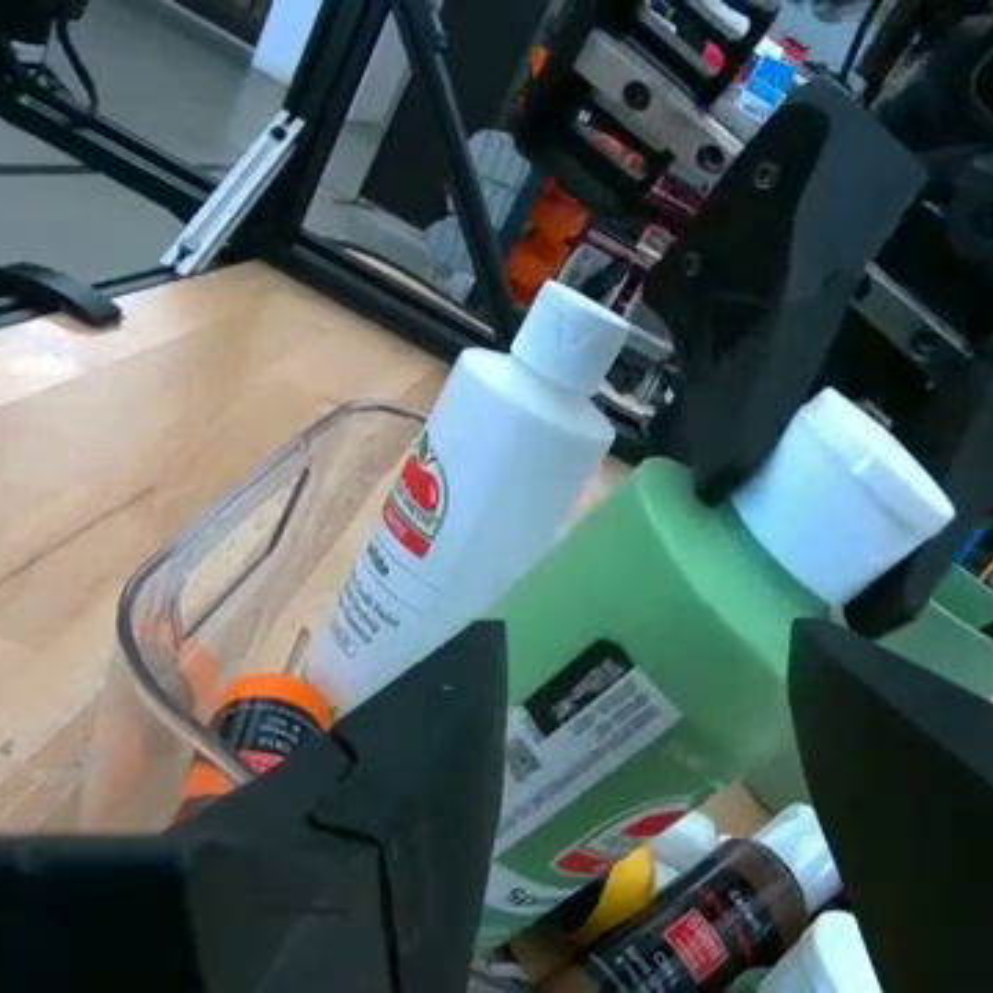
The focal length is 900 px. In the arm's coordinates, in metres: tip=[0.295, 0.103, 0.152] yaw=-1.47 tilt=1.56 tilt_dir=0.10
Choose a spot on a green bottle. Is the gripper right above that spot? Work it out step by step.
Green bottle: at (660, 602)
Spot straight below the gripper: below the image
Gap right in the image: about 0.004 m
Gap up in the image: about 0.017 m
Image right, in the arm's axes = (cos(yaw), sin(yaw)) = (cos(-1.47), sin(-1.47)) = (0.101, -0.995)
Image up, in the arm's axes = (-sin(yaw), cos(yaw)) = (0.995, 0.101)
Move = gap right * image right + gap up * image up = 0.004 * (0.101, -0.995) + 0.017 * (0.995, 0.101) = (0.017, -0.002) m
Target = tip + move = (0.295, 0.103) + (0.017, -0.002) = (0.312, 0.101) m
Length of the move = sqrt(0.017^2 + (-0.002)^2) = 0.017 m
Lined up (within 0.02 m)? 0.017 < 0.02, so yes
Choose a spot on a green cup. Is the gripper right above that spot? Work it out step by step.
Green cup: at (944, 644)
Spot straight below the gripper: below the image
Gap right in the image: about 0.173 m
Gap up in the image: about 0.206 m
Image right, in the arm's axes = (cos(yaw), sin(yaw)) = (cos(-1.47), sin(-1.47)) = (0.101, -0.995)
Image up, in the arm's axes = (-sin(yaw), cos(yaw)) = (0.995, 0.101)
Move = gap right * image right + gap up * image up = 0.173 * (0.101, -0.995) + 0.206 * (0.995, 0.101) = (0.222, -0.151) m
Target = tip + move = (0.295, 0.103) + (0.222, -0.151) = (0.517, -0.048) m
Length of the move = sqrt(0.222^2 + (-0.151)^2) = 0.268 m
Lined up (within 0.02 m)? 0.268 >= 0.02, so no
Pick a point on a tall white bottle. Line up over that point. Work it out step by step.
Tall white bottle: at (508, 453)
Spot straight below the gripper: below the image
Gap right in the image: about -0.014 m
Gap up in the image: about 0.140 m
Image right, in the arm's axes = (cos(yaw), sin(yaw)) = (cos(-1.47), sin(-1.47)) = (0.101, -0.995)
Image up, in the arm's axes = (-sin(yaw), cos(yaw)) = (0.995, 0.101)
Move = gap right * image right + gap up * image up = -0.014 * (0.101, -0.995) + 0.140 * (0.995, 0.101) = (0.138, 0.028) m
Target = tip + move = (0.295, 0.103) + (0.138, 0.028) = (0.433, 0.131) m
Length of the move = sqrt(0.138^2 + 0.028^2) = 0.141 m
Lined up before moving (within 0.02 m)? 0.141 >= 0.02, so no
